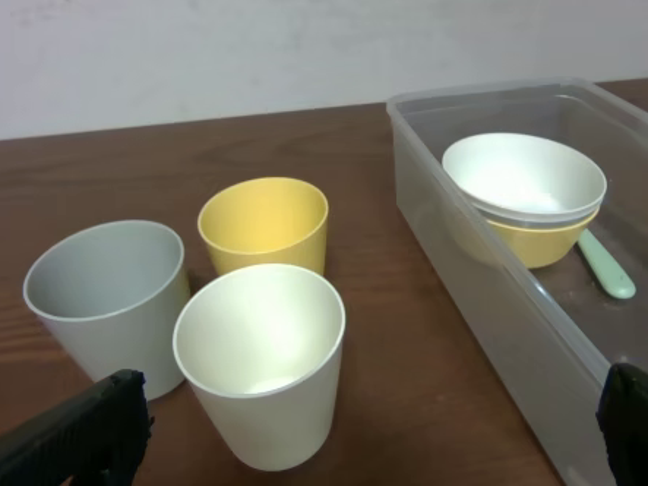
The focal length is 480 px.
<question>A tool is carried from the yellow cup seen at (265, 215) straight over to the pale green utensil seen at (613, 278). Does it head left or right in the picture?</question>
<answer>Right.</answer>
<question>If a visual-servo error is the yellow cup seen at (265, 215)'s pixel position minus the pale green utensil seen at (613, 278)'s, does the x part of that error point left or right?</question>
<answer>Left.</answer>
